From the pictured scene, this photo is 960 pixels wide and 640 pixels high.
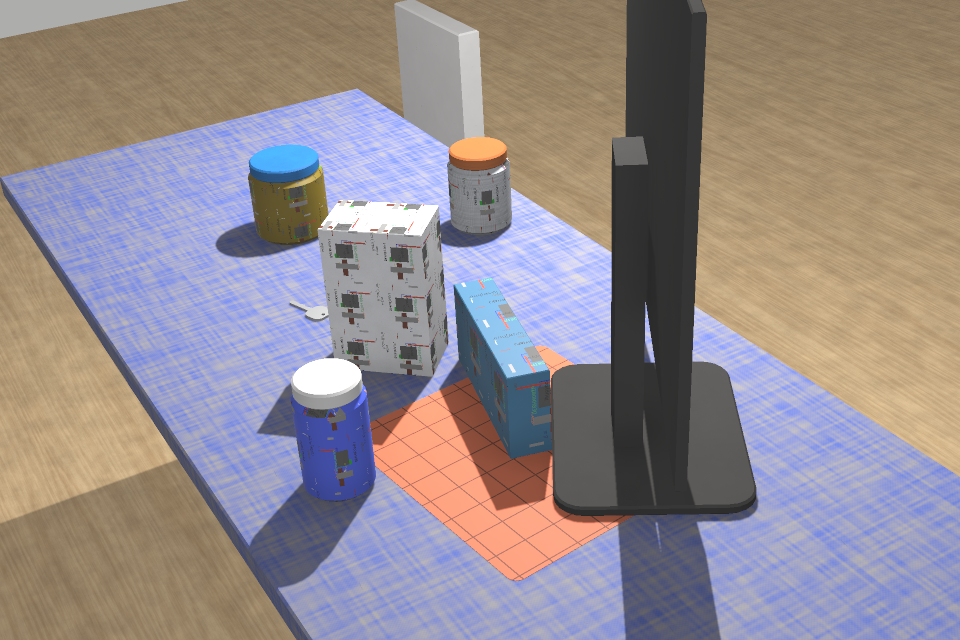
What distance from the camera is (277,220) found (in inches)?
58.20

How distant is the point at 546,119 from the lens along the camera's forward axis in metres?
4.06

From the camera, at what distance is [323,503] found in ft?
3.54

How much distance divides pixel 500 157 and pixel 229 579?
114.5 centimetres

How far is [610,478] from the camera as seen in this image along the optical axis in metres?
1.07

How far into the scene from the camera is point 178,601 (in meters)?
2.23

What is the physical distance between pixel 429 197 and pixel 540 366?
554 mm

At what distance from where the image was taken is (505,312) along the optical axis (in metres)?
1.17

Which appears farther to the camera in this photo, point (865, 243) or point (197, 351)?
point (865, 243)

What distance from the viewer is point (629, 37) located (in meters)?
1.17

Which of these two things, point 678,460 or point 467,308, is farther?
point 467,308

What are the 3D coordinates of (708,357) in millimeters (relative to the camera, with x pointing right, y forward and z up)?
(226, 1246, -37)

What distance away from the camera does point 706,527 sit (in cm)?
102.9

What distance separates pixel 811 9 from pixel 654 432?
4.13 m

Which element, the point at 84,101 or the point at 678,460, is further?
the point at 84,101

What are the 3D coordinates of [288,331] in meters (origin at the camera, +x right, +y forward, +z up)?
(-0.202, 1.329, -0.012)

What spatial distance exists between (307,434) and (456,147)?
537 millimetres
